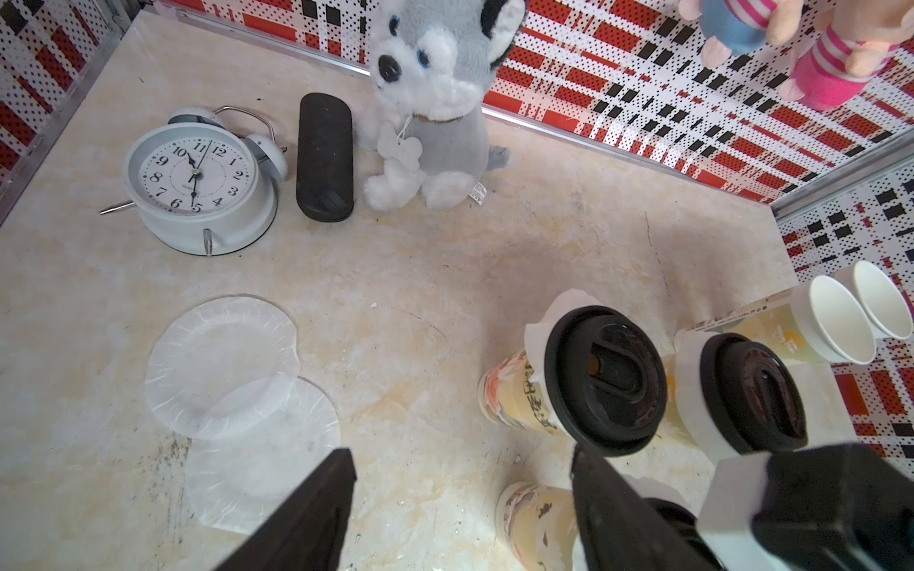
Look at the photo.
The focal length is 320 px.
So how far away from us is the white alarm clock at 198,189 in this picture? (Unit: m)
0.300
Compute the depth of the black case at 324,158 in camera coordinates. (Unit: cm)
36.0
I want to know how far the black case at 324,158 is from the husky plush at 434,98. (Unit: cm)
15.3
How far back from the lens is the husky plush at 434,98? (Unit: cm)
28.1
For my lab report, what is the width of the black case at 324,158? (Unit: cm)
6.0
